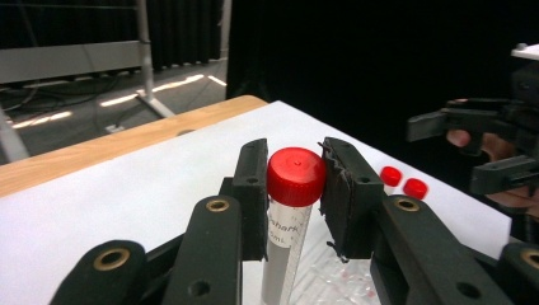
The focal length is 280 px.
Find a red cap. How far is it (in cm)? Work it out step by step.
Pixel: (296, 168)
Edge pixels: (296, 148), (296, 206)
Size in the image = 206 - 148 = 58 px
True size ≈ 2.0 cm
Depth = focal length * true size / size in the image = 280 * 2.0 / 58 = 9.7 cm
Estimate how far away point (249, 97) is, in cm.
71.8
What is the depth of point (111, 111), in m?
1.663
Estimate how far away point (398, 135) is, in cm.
103.1
